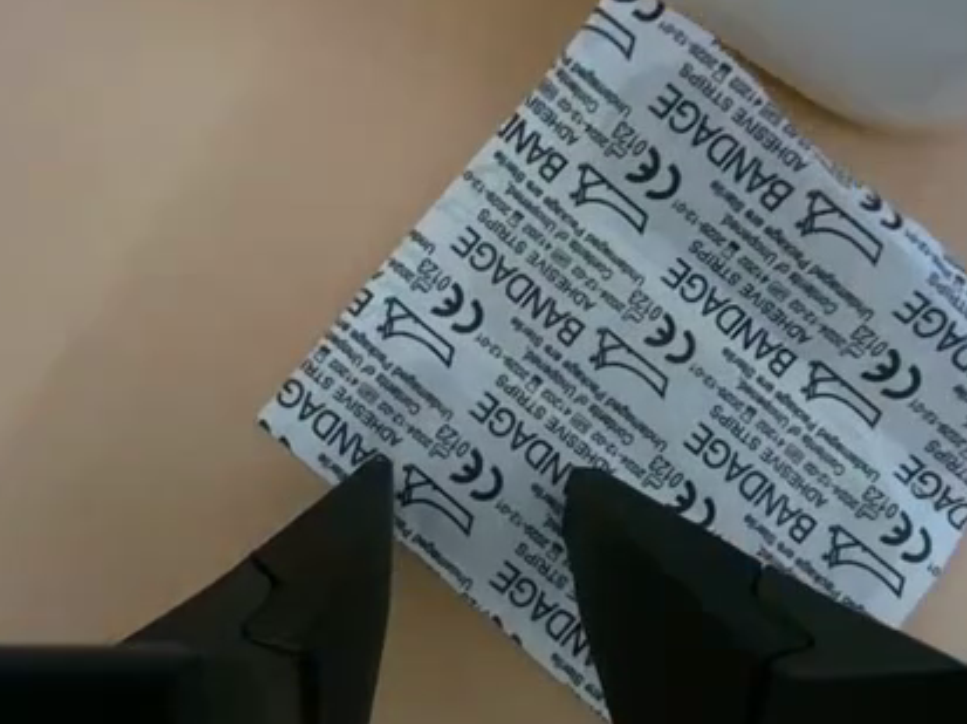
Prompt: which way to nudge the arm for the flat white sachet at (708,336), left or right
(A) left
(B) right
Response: B

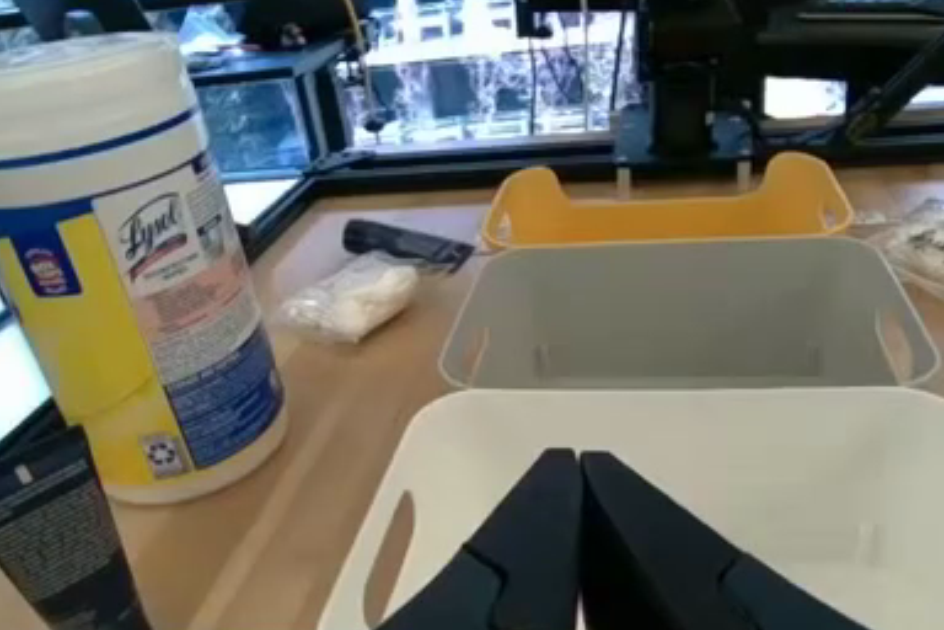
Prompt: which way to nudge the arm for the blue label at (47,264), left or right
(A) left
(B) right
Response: A

